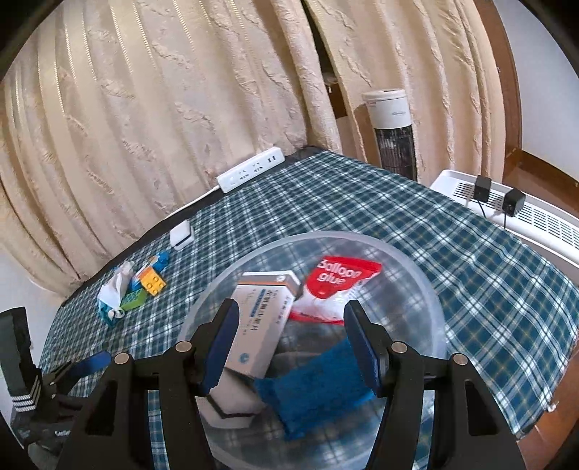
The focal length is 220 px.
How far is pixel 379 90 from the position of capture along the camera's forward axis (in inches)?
19.64

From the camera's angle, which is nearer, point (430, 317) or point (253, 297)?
point (430, 317)

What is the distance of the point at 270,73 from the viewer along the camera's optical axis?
0.452m

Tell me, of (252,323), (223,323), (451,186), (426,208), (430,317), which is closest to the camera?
(223,323)

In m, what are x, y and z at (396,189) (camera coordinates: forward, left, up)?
(0.299, -0.159, 0.084)

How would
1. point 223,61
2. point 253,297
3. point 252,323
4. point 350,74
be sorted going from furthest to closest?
point 350,74, point 223,61, point 253,297, point 252,323

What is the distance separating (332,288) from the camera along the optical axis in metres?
0.188

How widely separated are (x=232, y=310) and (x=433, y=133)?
89.5cm

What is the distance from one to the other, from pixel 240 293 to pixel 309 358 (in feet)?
0.310

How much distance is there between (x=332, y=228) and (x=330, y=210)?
0.138 feet

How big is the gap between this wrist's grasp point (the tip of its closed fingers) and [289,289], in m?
0.065

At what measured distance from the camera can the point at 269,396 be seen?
0.434 ft

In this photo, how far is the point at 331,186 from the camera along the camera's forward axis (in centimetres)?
37.4

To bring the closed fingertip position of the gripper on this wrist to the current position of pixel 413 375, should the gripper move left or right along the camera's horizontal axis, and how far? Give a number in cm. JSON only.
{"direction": "right", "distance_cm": 4.0}

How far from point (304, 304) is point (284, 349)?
0.146 ft

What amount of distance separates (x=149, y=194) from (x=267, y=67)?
0.464 metres

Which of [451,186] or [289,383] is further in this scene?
[451,186]

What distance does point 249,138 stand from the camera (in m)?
0.538

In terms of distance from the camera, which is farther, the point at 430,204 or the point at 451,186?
the point at 451,186

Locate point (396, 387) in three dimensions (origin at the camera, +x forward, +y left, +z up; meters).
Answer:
(0.054, -0.033, -0.045)

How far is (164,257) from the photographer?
0.375 meters

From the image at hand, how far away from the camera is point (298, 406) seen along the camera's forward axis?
11.9 cm

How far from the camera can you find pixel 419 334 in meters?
0.144

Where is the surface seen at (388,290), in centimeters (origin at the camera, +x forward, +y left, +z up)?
(18.9, -9.1, -4.2)

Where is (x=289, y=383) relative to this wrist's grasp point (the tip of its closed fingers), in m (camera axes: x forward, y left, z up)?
(0.006, 0.001, -0.061)

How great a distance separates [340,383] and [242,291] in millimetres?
132

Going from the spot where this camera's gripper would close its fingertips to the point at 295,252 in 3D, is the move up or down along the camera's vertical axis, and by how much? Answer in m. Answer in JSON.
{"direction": "up", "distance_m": 0.029}
